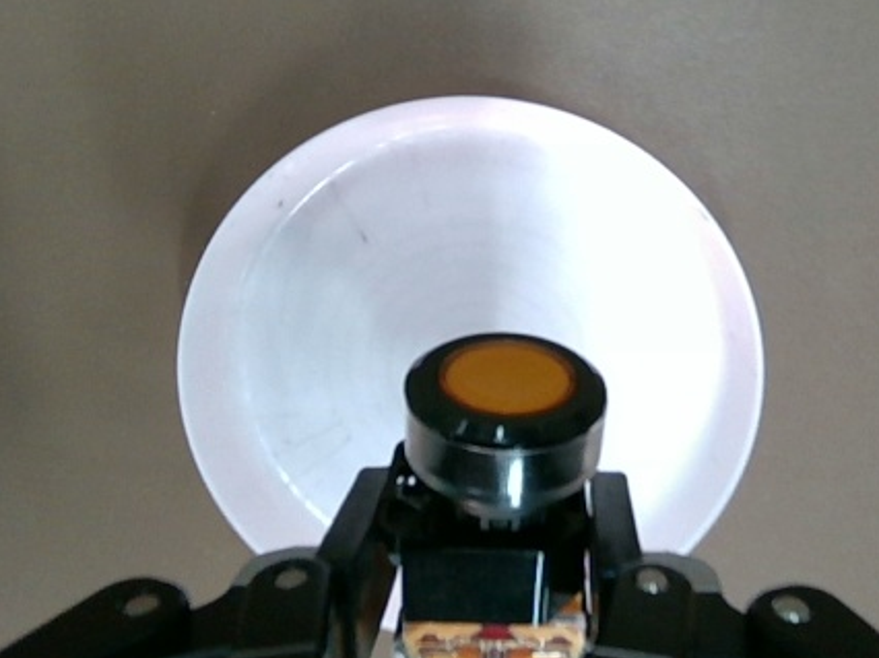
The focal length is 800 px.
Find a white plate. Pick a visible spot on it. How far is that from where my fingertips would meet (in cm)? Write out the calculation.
Where the fingertips would meet: at (497, 520), depth ≈ 16.4 cm
White plate: at (432, 221), depth ≈ 24.8 cm
Ahead = object depth − fingertip depth = 24.8 − 16.4 = 8.4 cm
Right of the fingertips ≈ -2.6 cm
Down from the fingertips ≈ -6.2 cm
Straight-line distance = √(ahead² + right² + down²) = √(8.4² + (-2.6)² + (-6.2)²) = 10.8 cm
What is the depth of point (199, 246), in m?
0.255
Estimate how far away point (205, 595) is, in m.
0.285
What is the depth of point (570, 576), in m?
0.134
